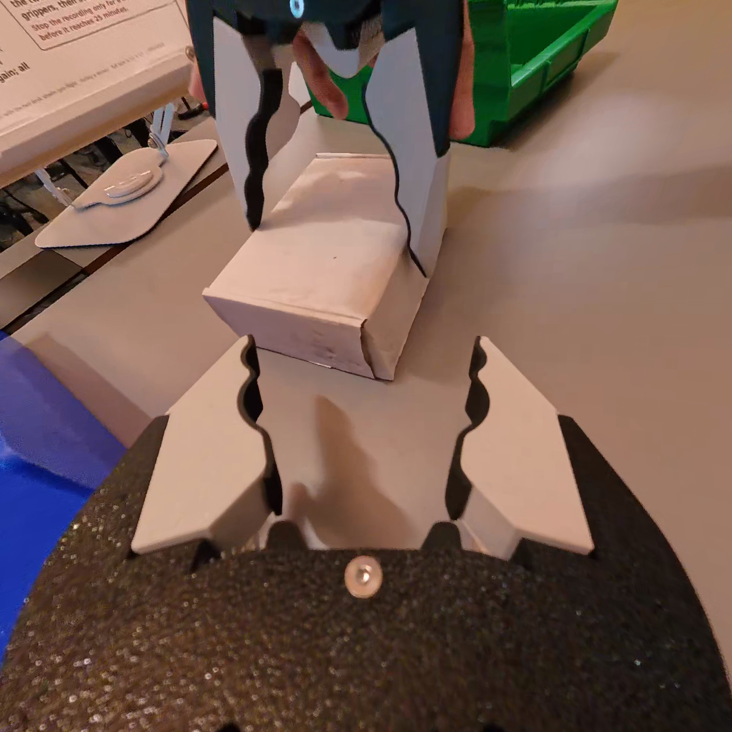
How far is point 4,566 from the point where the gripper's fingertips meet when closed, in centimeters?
23.3

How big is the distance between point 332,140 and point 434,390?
36.1 centimetres

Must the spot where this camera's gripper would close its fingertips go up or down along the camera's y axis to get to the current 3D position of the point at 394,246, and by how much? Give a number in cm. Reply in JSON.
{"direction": "up", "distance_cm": 5.3}

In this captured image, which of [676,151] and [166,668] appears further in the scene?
[676,151]

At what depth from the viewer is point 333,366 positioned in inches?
7.76

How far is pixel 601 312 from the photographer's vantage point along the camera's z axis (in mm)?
189

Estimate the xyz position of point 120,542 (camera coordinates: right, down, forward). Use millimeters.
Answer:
(-46, 33, 58)

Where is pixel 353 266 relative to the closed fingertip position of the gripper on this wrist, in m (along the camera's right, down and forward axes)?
(-0.007, -0.041, 0.017)

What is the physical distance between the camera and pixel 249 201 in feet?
0.618

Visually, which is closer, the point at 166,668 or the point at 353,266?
the point at 166,668

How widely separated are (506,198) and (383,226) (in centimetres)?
14.6

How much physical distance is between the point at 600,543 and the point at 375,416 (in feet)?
0.417

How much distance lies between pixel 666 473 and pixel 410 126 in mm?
190

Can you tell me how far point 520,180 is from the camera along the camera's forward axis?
0.887ft

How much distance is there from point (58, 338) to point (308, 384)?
0.801ft

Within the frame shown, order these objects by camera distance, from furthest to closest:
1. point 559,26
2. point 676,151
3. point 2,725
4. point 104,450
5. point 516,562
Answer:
1. point 559,26
2. point 676,151
3. point 104,450
4. point 516,562
5. point 2,725

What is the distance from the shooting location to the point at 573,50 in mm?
296

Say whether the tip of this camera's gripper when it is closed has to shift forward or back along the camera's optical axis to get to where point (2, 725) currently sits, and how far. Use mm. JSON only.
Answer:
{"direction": "back", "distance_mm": 113}

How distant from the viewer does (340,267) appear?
171 mm

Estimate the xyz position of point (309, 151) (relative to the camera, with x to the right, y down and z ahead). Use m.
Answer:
(-0.069, -0.262, 0.374)

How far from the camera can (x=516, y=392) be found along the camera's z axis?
0.097 m

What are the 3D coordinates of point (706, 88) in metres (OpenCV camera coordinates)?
(0.325, -0.265, 0.293)

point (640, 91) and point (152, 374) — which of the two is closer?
point (152, 374)

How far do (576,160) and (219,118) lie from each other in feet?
0.953

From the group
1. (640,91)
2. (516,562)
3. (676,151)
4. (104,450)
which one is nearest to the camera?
(516,562)

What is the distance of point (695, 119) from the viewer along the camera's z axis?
0.890 feet

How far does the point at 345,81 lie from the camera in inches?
13.97
